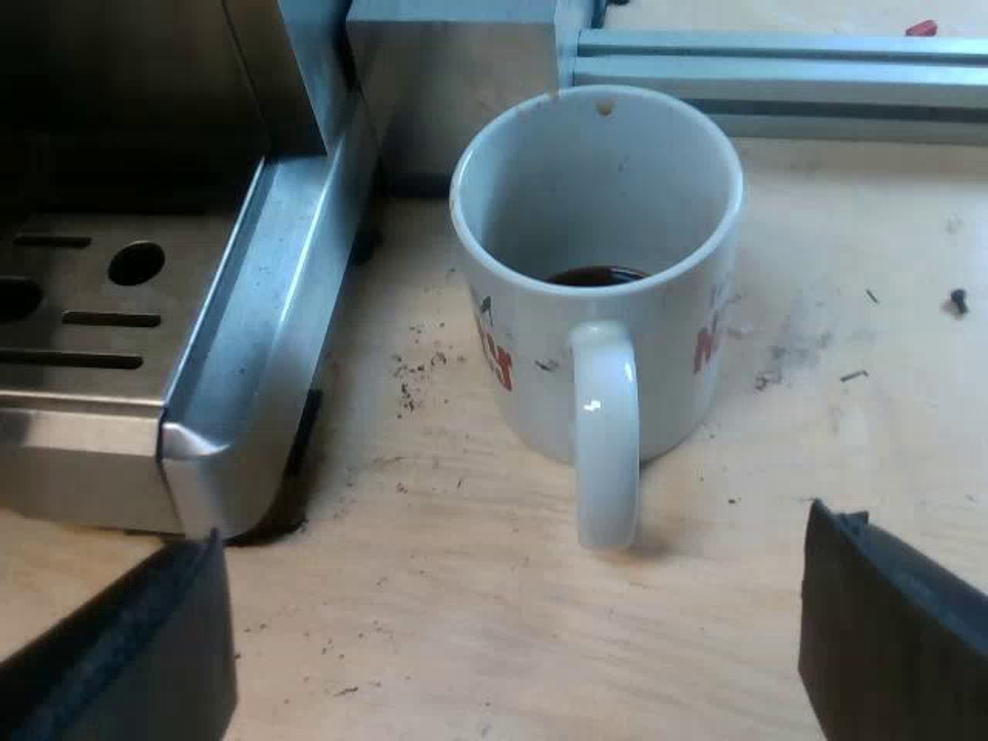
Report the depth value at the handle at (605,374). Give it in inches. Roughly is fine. around 10 inches
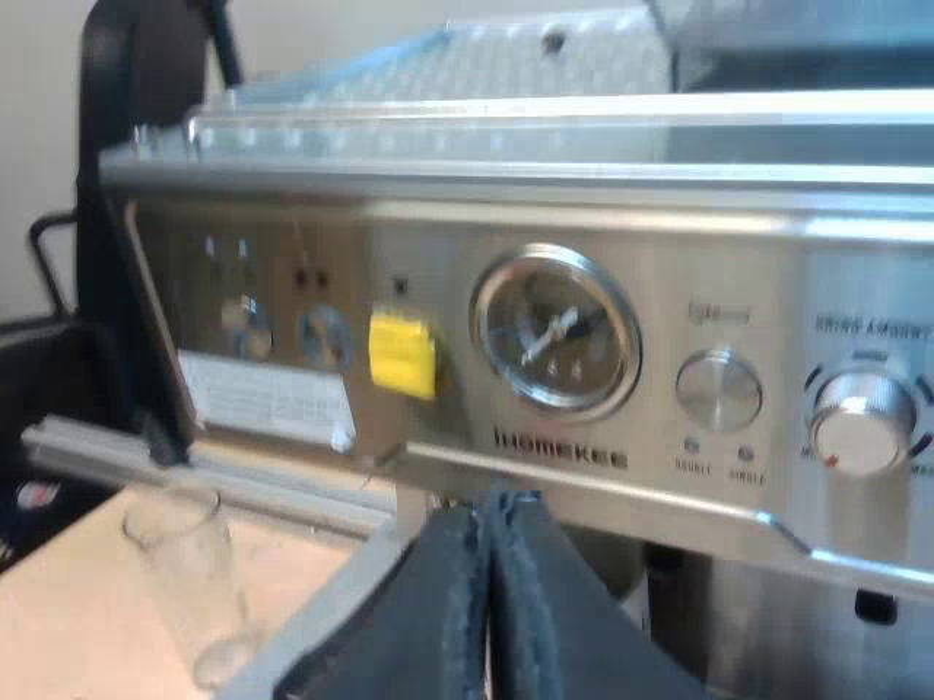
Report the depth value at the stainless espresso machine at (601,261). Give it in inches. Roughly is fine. around 9 inches
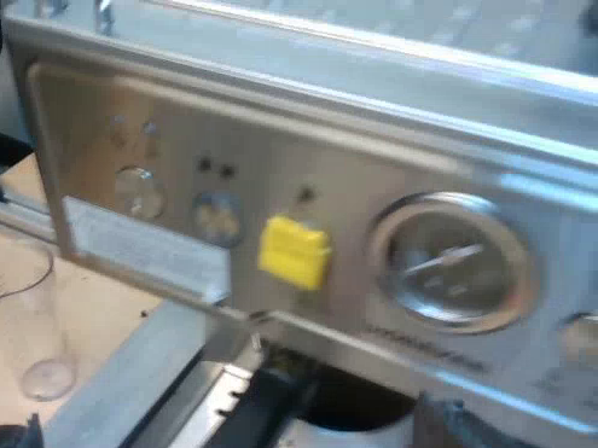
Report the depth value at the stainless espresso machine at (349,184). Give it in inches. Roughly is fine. around 8 inches
